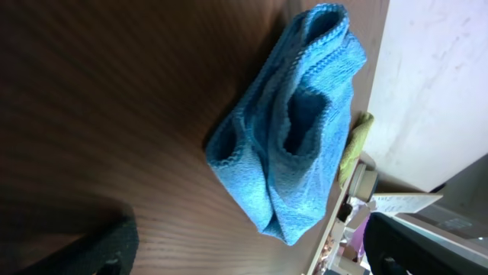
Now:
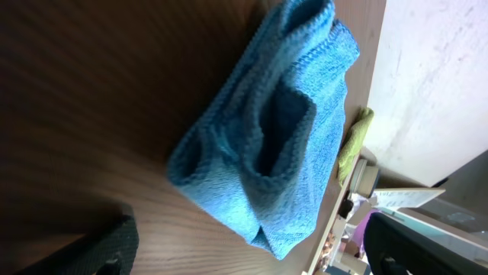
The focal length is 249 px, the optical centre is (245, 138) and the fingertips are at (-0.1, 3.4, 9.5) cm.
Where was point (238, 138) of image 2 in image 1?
[261, 130]
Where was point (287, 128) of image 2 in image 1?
[307, 121]
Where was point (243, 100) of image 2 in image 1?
[273, 95]
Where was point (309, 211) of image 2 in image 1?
[321, 197]
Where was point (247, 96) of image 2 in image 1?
[277, 92]
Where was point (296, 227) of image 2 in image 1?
[310, 208]
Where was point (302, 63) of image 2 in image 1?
[319, 66]
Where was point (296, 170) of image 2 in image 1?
[317, 154]
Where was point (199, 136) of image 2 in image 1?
[233, 126]
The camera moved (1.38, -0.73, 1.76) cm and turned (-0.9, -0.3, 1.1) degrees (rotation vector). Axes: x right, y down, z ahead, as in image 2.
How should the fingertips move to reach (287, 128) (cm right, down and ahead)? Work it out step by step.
Same point in image 1: (307, 121)
Lens distortion: small
Corrected for the turn = (307, 121) rotated by (0.9, 0.3, -1.1) degrees = (308, 116)
Disparity in x = 308 - 287 = 21 px
Pixels from centre = 308 - 245 = 63 px
Depth = (focal length × move right - pixels from centre × move ahead) / disparity = (249 × 1.38 - 63 × 1.76) / 21 = (343.62 - 110.88) / 21 = 232.74 / 21 = 11.1 cm
Right of the camera = (x - centre x) × depth / focal length = (287 - 245) × 11.1 / 249 = 1.9 cm
Down from the camera = (y - centre y) × depth / focal length = (128 - 138) × 11.1 / 249 = -0.4 cm
Offset = (right, down, depth) - fingertips = (1.9, -0.4, 11.1) - (-0.1, 3.4, 9.5) = (2.0, -3.8, 1.6) cm
Between the fingers? no
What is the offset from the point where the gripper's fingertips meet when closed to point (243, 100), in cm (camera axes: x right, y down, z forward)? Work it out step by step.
Same point in image 1: (273, 95)
Lens distortion: small
Corrected for the turn = (273, 95) rotated by (0.9, 0.3, -1.1) degrees = (274, 90)
Disparity in x = 274 - 243 = 31 px
Pixels from centre = 274 - 245 = 29 px
Depth = (focal length × move right - pixels from centre × move ahead) / disparity = (249 × 1.38 - 29 × 1.76) / 31 = (343.62 - 51.04) / 31 = 292.58 / 31 = 9.4 cm
Right of the camera = (x - centre x) × depth / focal length = (243 - 245) × 9.4 / 249 = -0.1 cm
Down from the camera = (y - centre y) × depth / focal length = (100 - 138) × 9.4 / 249 = -1.4 cm
Offset = (right, down, depth) - fingertips = (-0.1, -1.4, 9.4) - (-0.1, 3.4, 9.5) = (0.0, -4.8, -0.1) cm
Between the fingers? no
